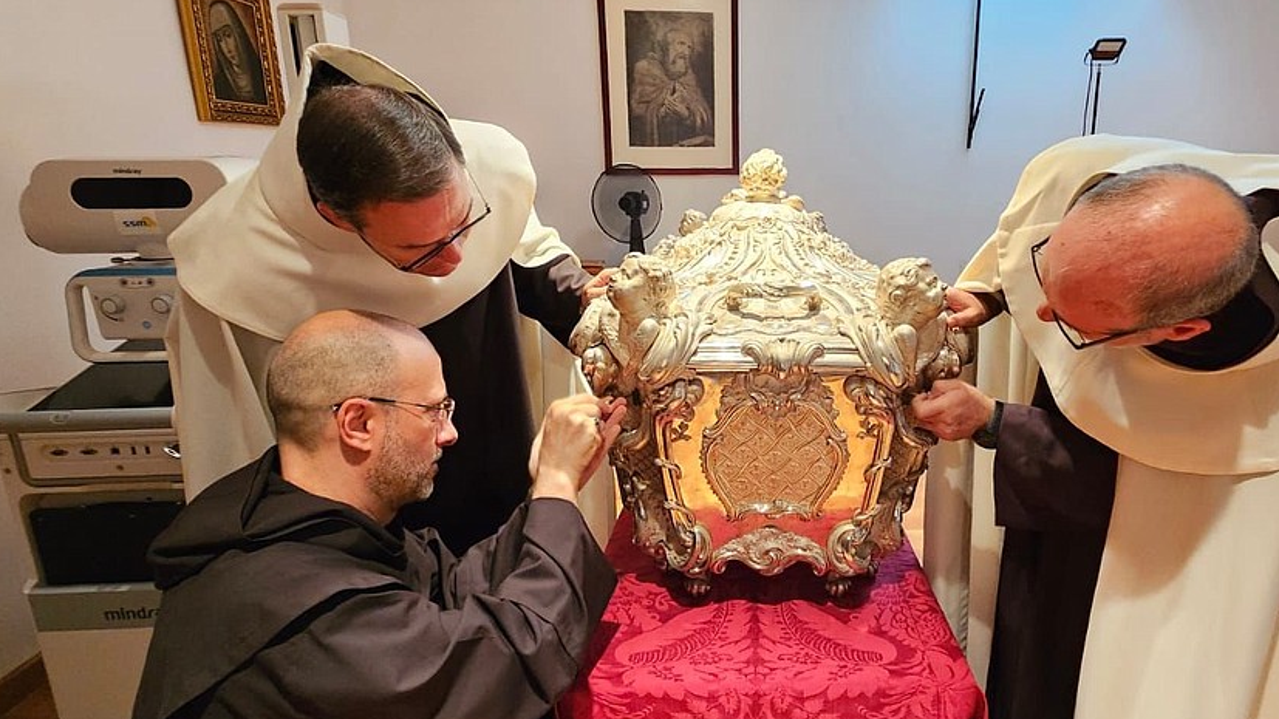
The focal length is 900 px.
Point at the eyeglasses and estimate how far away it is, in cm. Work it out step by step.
Location: (438, 245)
Edge pixels: (365, 246), (492, 212)
Apparent size = √((492 - 365)² + (246 - 212)²) = 131 px
True size ≈ 15.2 cm
Depth = focal length × true size / apparent size = 900 × 15.2 / 131 = 104.4 cm
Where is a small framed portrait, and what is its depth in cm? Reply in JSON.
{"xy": [668, 76], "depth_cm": 306.5}
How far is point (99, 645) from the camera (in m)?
1.419
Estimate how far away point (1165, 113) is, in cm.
328.9
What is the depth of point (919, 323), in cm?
102.6
